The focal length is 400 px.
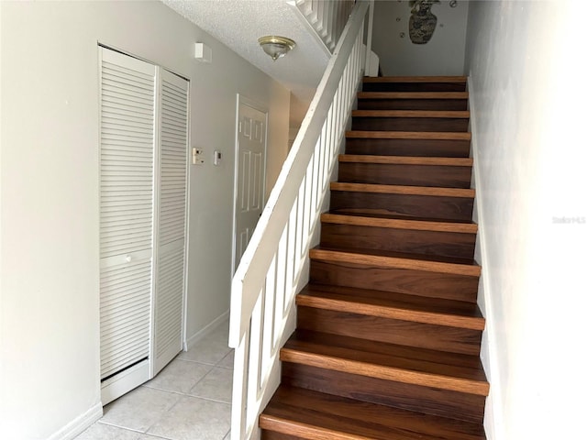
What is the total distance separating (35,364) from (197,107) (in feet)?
6.00

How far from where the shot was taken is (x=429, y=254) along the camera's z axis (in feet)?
6.97

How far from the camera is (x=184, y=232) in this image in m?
2.75

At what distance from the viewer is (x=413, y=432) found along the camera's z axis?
4.79ft

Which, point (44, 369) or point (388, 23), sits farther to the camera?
point (388, 23)

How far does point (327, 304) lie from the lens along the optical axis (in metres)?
1.85

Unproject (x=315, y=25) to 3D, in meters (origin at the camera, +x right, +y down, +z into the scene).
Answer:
(0.14, -1.23, 2.50)

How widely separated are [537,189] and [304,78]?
10.2 feet

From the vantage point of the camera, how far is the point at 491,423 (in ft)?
4.63

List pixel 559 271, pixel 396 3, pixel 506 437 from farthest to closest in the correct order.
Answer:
pixel 396 3, pixel 506 437, pixel 559 271

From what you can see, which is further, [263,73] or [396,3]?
[396,3]

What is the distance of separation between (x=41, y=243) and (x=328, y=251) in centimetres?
130

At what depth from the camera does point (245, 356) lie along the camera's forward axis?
1386 millimetres

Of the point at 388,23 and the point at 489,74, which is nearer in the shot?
the point at 489,74

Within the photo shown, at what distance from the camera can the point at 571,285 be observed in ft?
2.76

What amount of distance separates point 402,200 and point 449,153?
0.53 m

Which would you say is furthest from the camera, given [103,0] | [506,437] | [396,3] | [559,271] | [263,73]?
[396,3]

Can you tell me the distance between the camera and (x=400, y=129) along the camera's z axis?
2867 millimetres

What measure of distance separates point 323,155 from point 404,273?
0.78 metres

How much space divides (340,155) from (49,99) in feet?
5.35

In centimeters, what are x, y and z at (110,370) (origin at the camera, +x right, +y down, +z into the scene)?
(-99, 82, 214)

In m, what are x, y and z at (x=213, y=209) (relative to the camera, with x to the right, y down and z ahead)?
(-0.63, -0.08, 3.12)

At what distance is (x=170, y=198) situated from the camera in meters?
2.51
